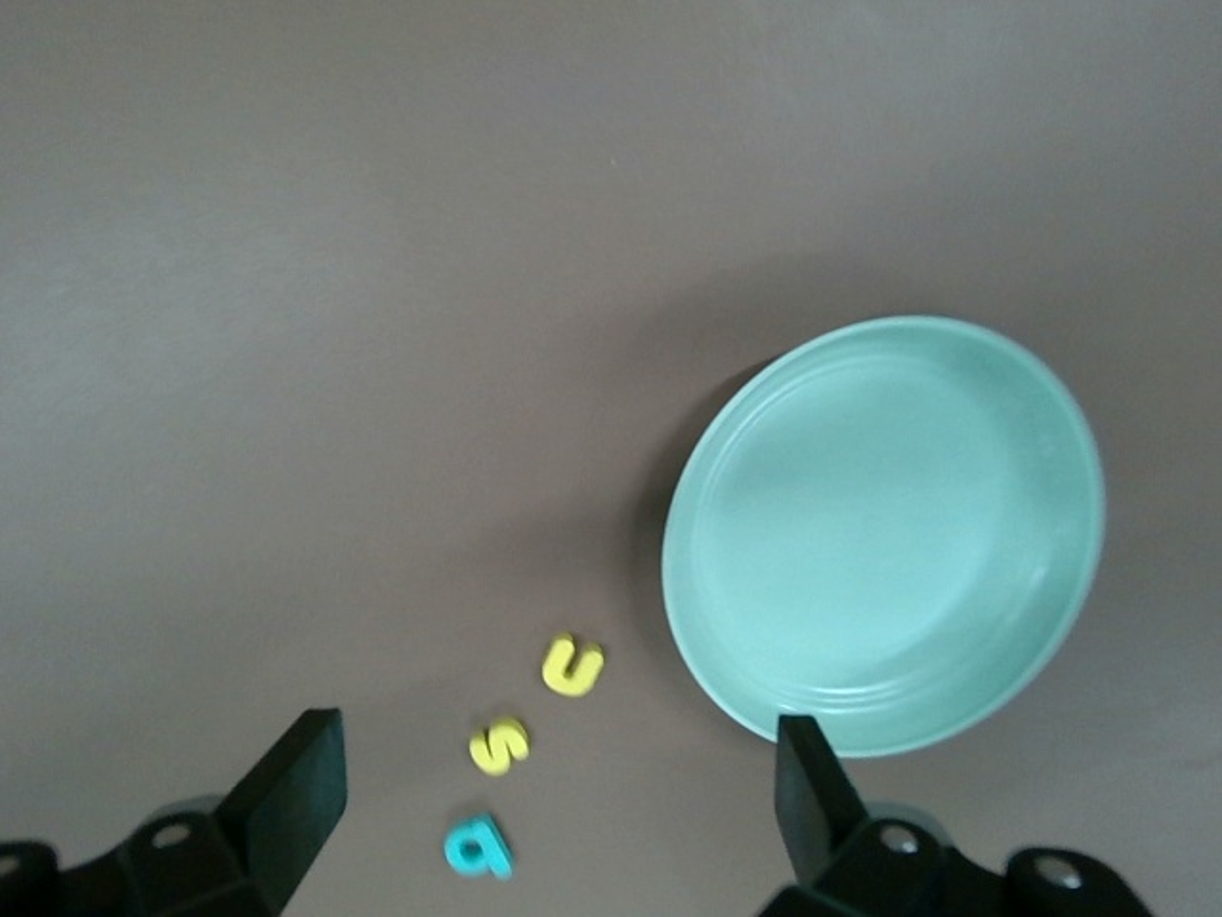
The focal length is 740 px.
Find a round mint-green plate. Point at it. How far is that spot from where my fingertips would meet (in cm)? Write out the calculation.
Where the fingertips would meet: at (567, 730), depth ~ 16.4 cm
Round mint-green plate: at (884, 526), depth ~ 33.5 cm
Forward = object depth - fingertip depth = 33.5 - 16.4 = 17.1 cm
Right of the fingertips ~ 13.3 cm
Down from the fingertips ~ -3.0 cm
Straight-line distance = sqrt(forward**2 + right**2 + down**2) = sqrt(17.1**2 + 13.3**2 + (-3.0)**2) = 21.9 cm
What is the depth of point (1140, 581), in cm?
36.1
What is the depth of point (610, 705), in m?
0.343
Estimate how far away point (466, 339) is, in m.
0.297
